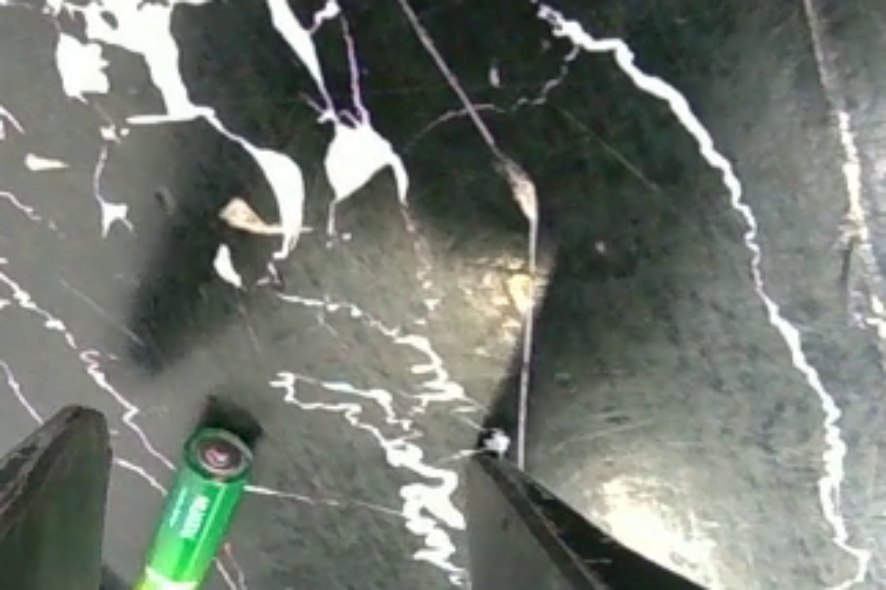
Could you tell me how far to the left or right the green battery is from the fingers? I need it in millimeters. No need to be exact.

My estimate is 10mm to the left.

how far in front of the tool tip is the green battery, along the approach
I need it in millimeters. No need to be exact.

7mm from the fingertips.

